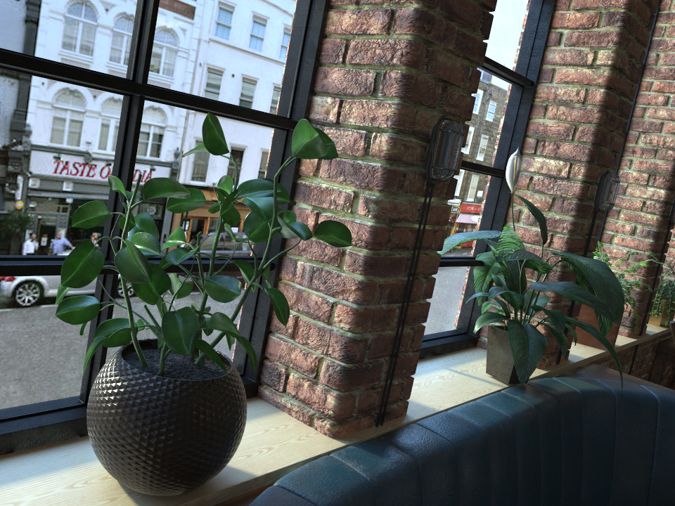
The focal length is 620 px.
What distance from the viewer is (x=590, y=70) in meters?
2.26

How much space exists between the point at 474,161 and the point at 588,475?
3.68 ft

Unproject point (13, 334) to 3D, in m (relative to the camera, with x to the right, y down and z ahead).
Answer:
(-0.58, 0.15, 1.05)

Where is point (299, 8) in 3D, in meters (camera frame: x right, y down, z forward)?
(-0.09, -0.56, 1.40)

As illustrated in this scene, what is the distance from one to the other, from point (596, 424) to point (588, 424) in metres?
0.04

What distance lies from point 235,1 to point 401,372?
95 centimetres

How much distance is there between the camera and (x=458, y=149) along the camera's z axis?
1413 mm

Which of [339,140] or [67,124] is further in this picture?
[339,140]

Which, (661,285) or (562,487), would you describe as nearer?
(562,487)

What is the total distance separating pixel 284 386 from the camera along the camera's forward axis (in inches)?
58.9

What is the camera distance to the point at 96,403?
100 cm

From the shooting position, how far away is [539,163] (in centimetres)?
237

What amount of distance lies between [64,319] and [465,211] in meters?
1.56

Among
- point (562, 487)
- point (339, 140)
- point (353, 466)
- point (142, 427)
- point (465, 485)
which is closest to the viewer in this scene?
point (142, 427)

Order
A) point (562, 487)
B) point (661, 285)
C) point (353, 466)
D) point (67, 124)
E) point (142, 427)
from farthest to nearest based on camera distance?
point (661, 285)
point (562, 487)
point (353, 466)
point (67, 124)
point (142, 427)

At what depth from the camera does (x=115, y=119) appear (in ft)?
3.64

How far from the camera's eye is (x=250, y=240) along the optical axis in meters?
1.22

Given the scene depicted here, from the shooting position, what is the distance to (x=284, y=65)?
1.41 m

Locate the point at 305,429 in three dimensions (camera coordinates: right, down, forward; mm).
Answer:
(-73, 403, 1426)

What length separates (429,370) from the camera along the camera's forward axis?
2071 mm

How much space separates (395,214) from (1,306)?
2.67 feet

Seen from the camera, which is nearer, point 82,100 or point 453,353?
point 82,100

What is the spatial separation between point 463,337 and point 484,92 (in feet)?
3.00
